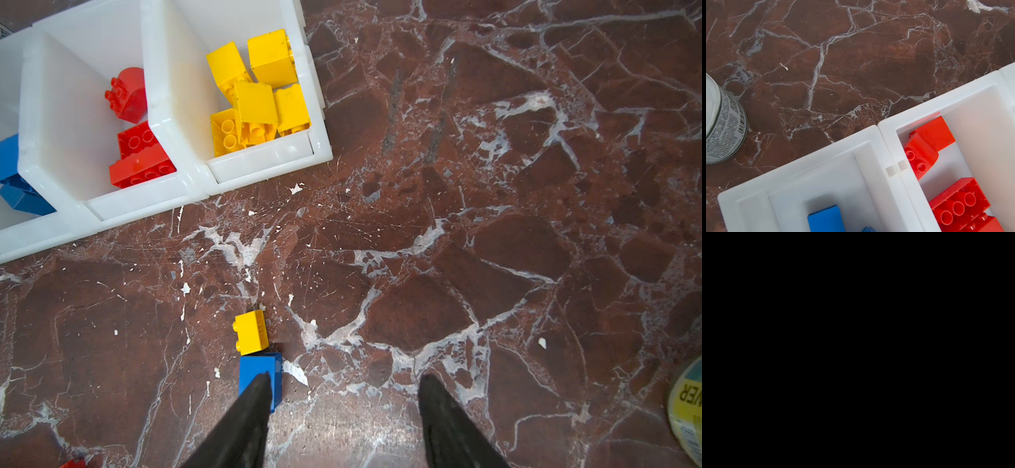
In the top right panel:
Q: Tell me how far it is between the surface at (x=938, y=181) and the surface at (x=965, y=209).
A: 37 millimetres
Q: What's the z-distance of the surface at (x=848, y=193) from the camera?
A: 208 millimetres
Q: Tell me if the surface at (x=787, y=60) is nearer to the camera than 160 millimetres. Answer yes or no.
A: no
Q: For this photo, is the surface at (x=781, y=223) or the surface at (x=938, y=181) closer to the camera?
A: the surface at (x=781, y=223)
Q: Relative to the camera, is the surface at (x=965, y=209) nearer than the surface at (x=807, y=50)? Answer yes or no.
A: yes
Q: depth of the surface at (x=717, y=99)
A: 156 millimetres
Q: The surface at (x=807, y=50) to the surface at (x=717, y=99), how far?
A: 123 millimetres
